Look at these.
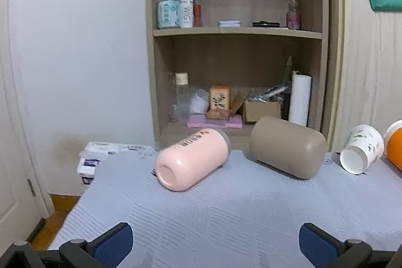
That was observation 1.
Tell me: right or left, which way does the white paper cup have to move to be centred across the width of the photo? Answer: Left.
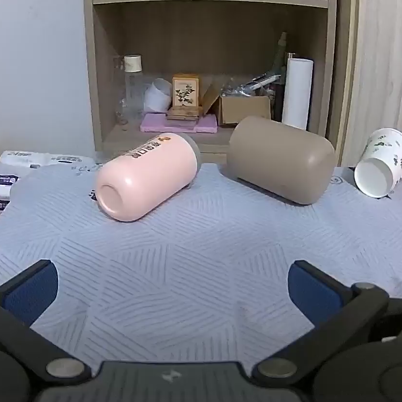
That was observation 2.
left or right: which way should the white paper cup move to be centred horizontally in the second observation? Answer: Left.
